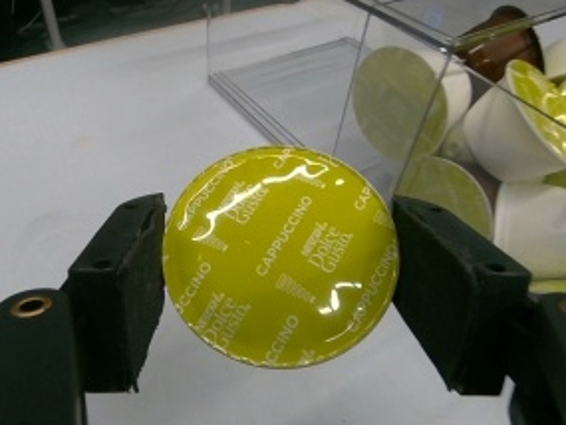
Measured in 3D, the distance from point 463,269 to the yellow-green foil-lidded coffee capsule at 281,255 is 3.4cm.
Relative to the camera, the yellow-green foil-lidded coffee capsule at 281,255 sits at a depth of 8.9cm.
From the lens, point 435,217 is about 9.1cm away.
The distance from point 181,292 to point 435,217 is 5.4cm.
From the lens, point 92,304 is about 6.6cm away.
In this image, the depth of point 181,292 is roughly 8.8cm.
